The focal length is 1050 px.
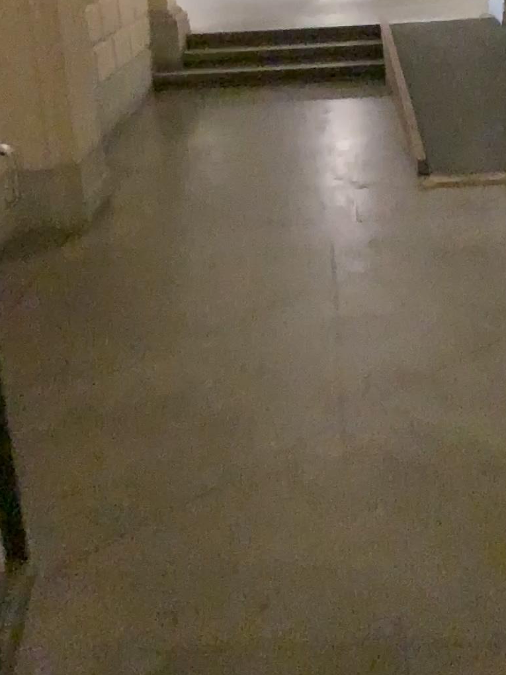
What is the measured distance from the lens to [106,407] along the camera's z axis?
3.37 metres

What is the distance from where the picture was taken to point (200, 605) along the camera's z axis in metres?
2.38

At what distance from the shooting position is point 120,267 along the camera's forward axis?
179 inches

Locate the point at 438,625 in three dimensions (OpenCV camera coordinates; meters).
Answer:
(0.39, 0.60, 2.26)

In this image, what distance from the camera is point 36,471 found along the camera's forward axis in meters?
3.00

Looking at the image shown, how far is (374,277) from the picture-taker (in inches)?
167

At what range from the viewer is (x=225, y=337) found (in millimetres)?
3821

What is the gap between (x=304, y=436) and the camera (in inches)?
122

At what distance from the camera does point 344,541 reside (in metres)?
2.57

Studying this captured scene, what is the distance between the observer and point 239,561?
2531 millimetres
